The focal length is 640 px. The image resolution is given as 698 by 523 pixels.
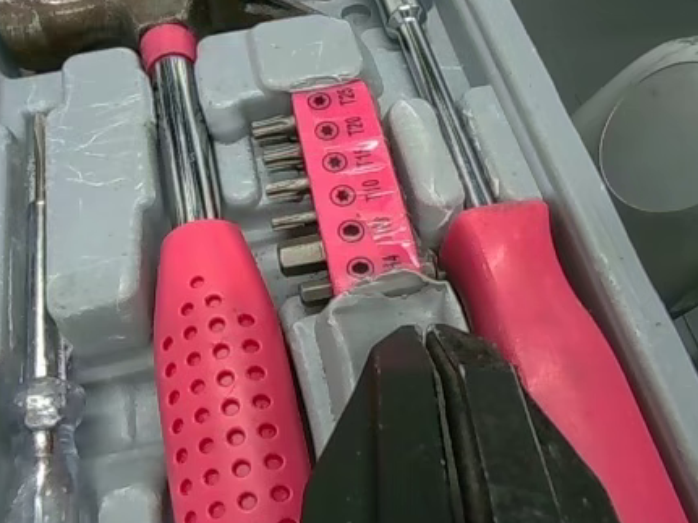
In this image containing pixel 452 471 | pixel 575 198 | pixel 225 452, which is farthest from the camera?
pixel 575 198

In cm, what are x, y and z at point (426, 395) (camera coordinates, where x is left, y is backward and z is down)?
(-0.9, -7.4, 1.6)

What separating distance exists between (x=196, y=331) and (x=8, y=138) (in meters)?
0.055

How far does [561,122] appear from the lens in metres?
0.121

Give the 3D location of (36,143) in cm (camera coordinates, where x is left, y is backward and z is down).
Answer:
(5.8, -12.0, -2.2)

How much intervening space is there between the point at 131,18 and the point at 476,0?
73mm

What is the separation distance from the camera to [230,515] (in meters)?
0.086

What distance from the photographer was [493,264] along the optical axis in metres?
0.105

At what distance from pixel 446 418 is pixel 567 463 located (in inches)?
0.58

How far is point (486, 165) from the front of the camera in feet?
0.394

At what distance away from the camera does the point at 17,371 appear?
0.333 ft

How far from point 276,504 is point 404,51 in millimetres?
94

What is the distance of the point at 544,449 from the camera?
6.4cm

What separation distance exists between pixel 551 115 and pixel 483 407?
72 mm

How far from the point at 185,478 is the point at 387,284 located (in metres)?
0.042

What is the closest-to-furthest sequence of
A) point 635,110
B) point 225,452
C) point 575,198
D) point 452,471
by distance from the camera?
point 452,471, point 225,452, point 575,198, point 635,110

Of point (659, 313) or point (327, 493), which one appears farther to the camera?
point (659, 313)

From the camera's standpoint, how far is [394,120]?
124 millimetres

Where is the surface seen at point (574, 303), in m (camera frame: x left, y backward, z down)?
(-0.036, -0.101, 0.007)

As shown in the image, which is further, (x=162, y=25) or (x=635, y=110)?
(x=635, y=110)

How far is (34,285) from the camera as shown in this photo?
0.107 metres

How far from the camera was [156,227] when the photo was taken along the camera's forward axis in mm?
116

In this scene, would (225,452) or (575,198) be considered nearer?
(225,452)
